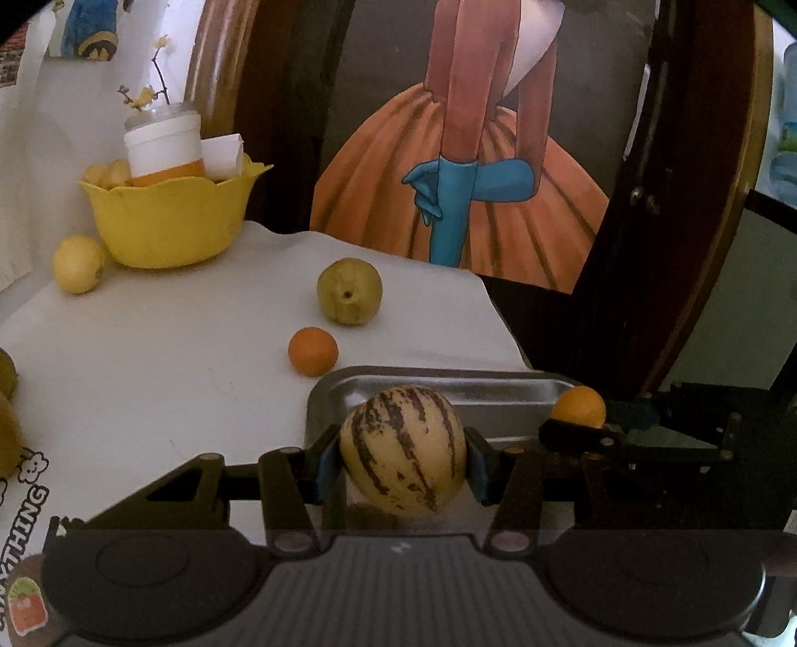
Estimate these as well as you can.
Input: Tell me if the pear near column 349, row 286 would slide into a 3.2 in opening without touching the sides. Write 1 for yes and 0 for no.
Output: 1
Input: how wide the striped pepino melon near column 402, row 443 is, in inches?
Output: ~1.7 in
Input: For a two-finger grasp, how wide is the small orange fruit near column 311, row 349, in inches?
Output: ~1.3 in
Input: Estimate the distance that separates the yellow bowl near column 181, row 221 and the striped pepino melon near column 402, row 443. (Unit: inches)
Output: ~11.4 in
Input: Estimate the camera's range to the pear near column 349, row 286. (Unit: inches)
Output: ~10.8 in
